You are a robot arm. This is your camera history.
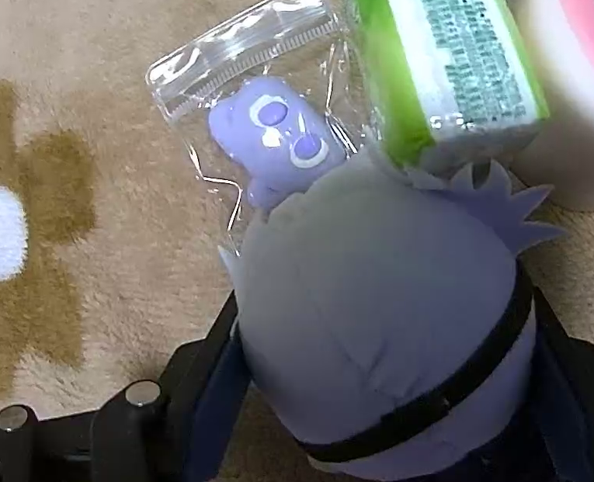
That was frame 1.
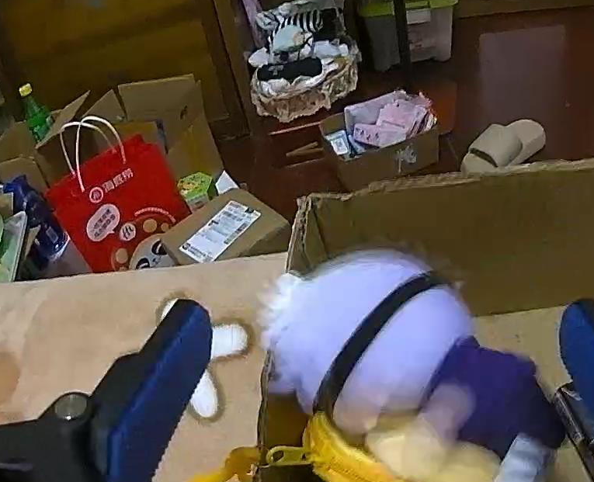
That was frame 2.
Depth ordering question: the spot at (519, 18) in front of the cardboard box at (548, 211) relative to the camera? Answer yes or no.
no

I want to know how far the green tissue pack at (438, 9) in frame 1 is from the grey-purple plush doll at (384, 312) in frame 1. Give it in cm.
Looks like 5.4cm.

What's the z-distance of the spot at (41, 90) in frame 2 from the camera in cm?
Approximately 124.9cm.

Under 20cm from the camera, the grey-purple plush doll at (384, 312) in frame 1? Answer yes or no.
yes

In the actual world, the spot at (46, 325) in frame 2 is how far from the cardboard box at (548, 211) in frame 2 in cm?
Best guess: 36.6cm.

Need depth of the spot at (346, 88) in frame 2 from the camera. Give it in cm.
Estimated at 111.5cm.

